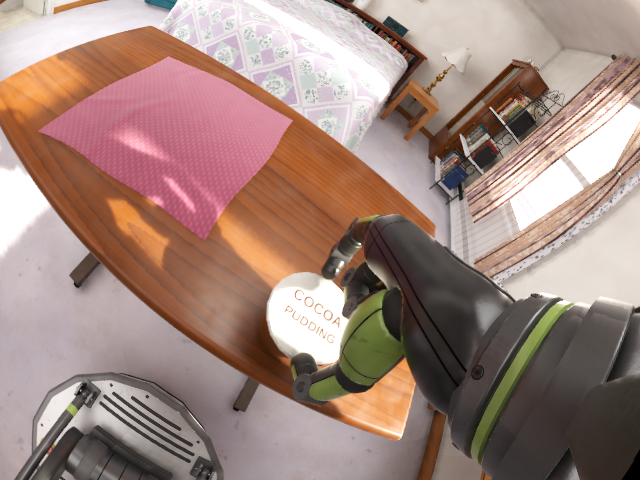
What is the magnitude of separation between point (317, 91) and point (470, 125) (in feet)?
6.87

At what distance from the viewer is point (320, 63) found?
3.536ft

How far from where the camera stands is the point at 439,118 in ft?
9.92

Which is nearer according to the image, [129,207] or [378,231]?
[378,231]

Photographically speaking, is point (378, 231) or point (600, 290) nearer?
point (378, 231)

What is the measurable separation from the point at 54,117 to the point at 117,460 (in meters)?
0.62

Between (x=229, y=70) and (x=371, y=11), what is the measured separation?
329.6cm

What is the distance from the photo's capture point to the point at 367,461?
2.755ft

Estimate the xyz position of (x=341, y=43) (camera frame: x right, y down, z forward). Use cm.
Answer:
(14.9, -136.2, 148.3)

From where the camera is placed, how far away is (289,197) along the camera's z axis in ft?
1.01

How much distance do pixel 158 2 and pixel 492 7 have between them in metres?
3.83

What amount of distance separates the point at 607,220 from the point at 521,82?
6.210ft

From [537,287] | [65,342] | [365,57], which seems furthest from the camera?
[365,57]

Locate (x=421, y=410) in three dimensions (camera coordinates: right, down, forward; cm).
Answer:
(52.4, 88.0, 110.2)

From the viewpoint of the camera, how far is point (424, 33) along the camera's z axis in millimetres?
2345

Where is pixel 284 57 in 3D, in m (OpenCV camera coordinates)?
(-0.174, -0.897, 1.081)

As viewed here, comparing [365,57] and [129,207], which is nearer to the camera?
[129,207]

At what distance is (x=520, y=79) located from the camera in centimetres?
177.7

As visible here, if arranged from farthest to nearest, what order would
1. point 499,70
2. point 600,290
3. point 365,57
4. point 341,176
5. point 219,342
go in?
point 499,70 → point 365,57 → point 600,290 → point 341,176 → point 219,342

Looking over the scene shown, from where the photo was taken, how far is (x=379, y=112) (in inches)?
100.07

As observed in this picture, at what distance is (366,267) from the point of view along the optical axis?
0.17 meters

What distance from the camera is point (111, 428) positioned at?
36.3cm

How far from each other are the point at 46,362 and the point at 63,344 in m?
0.10
